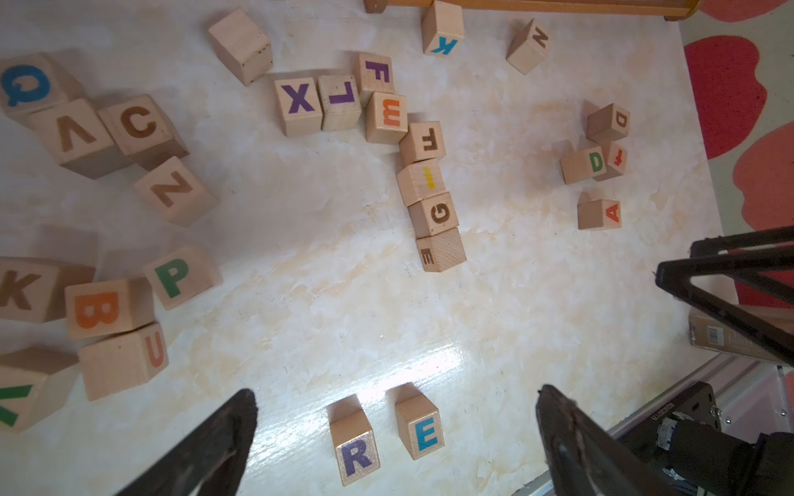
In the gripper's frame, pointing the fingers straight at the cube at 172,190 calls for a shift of 0.141 m left and 0.036 m up.
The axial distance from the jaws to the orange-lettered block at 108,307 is 0.067 m.
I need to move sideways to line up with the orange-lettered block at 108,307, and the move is 0.166 m left.
